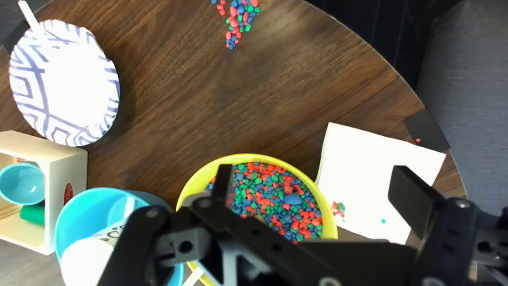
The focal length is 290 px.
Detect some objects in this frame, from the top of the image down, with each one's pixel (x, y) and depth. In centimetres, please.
1. patterned paper plate: [65, 86], 38.9 cm
2. white napkin: [356, 165], 32.8 cm
3. white box: [63, 167], 37.4 cm
4. blue cup: [21, 183], 41.0 cm
5. yellow bowl: [197, 184], 32.0 cm
6. colorful pebble: [270, 193], 31.7 cm
7. small turquoise cup: [90, 211], 38.9 cm
8. green cylinder: [34, 214], 41.7 cm
9. white paper cup: [83, 263], 29.3 cm

